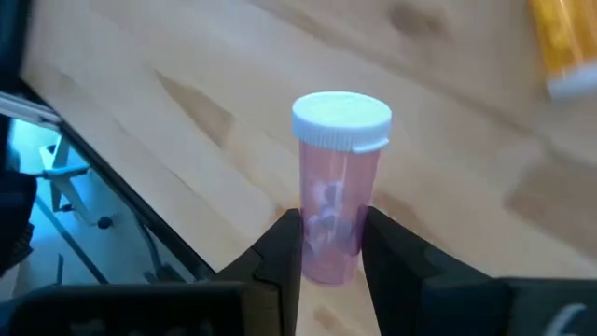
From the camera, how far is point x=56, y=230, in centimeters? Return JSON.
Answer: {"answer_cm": 199.8}
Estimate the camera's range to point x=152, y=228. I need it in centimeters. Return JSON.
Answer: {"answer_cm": 30.6}
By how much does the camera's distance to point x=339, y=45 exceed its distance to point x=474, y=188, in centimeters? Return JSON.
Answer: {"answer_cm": 2.9}
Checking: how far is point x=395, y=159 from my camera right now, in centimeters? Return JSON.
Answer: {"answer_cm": 19.5}
